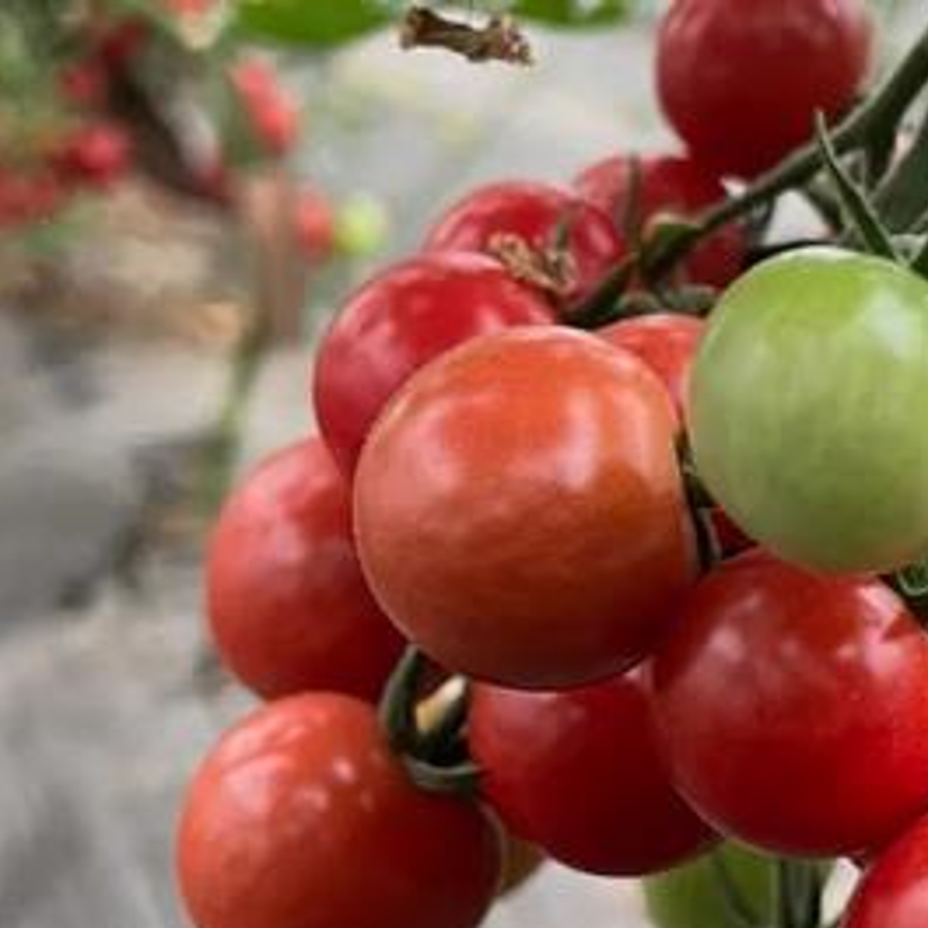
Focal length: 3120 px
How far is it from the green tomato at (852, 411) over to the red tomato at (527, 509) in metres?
0.031 meters.
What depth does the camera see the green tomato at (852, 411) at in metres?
0.252 meters.
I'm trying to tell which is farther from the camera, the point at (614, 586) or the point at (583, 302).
The point at (583, 302).
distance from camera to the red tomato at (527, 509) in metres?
0.265 meters.
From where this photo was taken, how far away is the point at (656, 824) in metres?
0.306 meters.
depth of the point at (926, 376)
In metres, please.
0.255 meters.
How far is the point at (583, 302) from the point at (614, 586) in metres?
0.059 meters.
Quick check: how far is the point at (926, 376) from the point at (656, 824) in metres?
0.069 meters.
